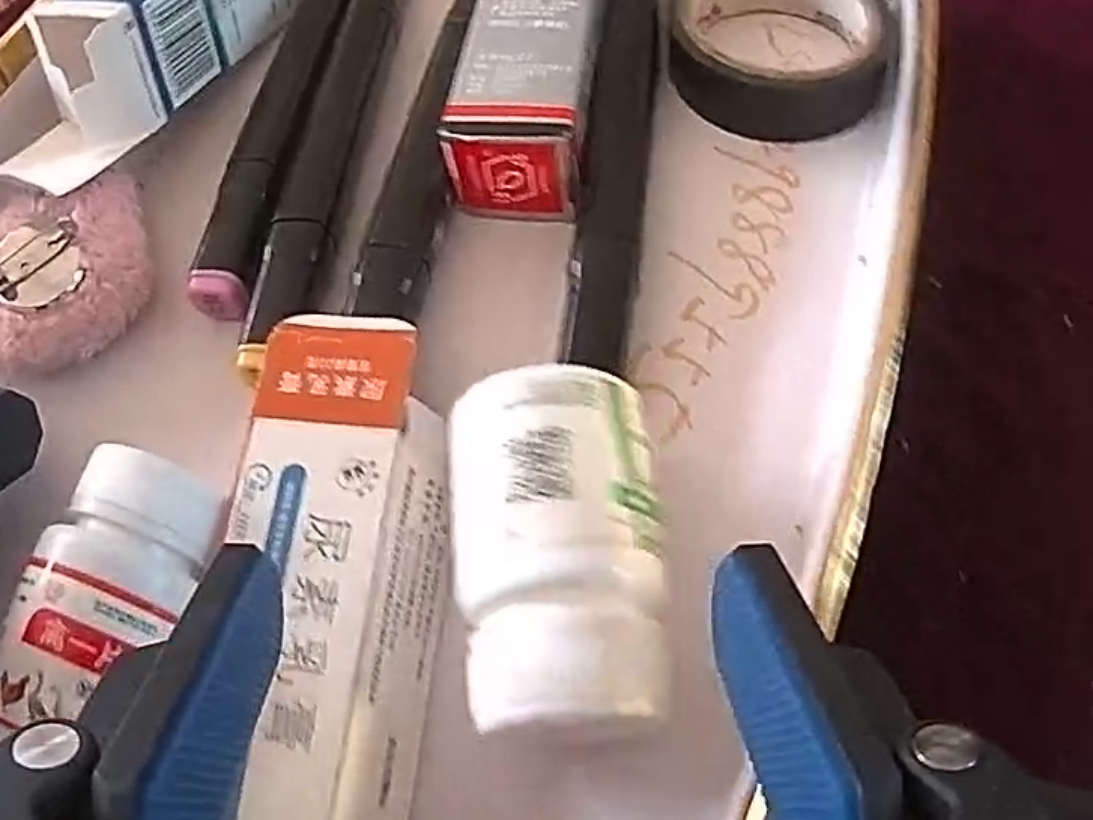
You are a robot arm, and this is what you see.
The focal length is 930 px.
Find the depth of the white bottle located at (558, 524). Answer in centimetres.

13.7

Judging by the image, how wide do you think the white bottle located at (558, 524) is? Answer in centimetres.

3.2

